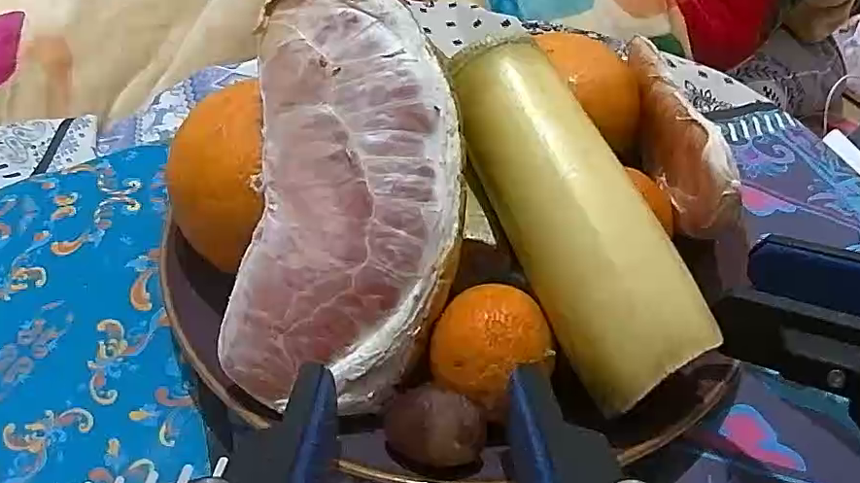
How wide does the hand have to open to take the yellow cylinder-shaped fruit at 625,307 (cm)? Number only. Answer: 3.4
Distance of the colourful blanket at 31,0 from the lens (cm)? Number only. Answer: 40.1
